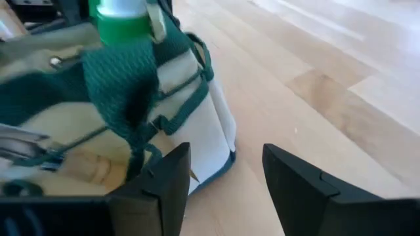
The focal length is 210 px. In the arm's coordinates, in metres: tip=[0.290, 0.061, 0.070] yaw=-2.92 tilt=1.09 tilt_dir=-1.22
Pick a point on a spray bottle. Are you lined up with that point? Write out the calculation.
Spray bottle: pixel (121, 19)
Where the gripper would land if it went straight down: (247, 209)
Offset right in the image ≈ -0.048 m
Offset up in the image ≈ 0.060 m
Image right, in the arm's axes = (cos(yaw), sin(yaw)) = (cos(-2.92), sin(-2.92)) = (-0.976, -0.220)
Image up, in the arm's axes = (-sin(yaw), cos(yaw)) = (0.220, -0.976)
Move = offset right × image right + offset up × image up = -0.048 × (-0.976, -0.220) + 0.060 × (0.220, -0.976) = (0.060, -0.048) m
Goal = tip + move = (0.290, 0.061) + (0.060, -0.048) = (0.350, 0.013) m
Length of the move = √(0.060² + (-0.048)²) = 0.077 m
Lined up (within 0.02 m)? 0.077 ≥ 0.02, so no
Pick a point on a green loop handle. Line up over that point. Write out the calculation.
Green loop handle: pixel (124, 92)
Where the gripper would land if it went straight down: (247, 209)
Offset right in the image ≈ -0.029 m
Offset up in the image ≈ -0.003 m
Image right, in the arm's axes = (cos(yaw), sin(yaw)) = (cos(-2.92), sin(-2.92)) = (-0.976, -0.220)
Image up, in the arm's axes = (-sin(yaw), cos(yaw)) = (0.220, -0.976)
Move = offset right × image right + offset up × image up = -0.029 × (-0.976, -0.220) + (-0.003) × (0.220, -0.976) = (0.028, 0.009) m
Goal = tip + move = (0.290, 0.061) + (0.028, 0.009) = (0.318, 0.070) m
Length of the move = √(0.028² + 0.009²) = 0.029 m
Lined up already (within 0.02 m)? 0.029 ≥ 0.02, so no
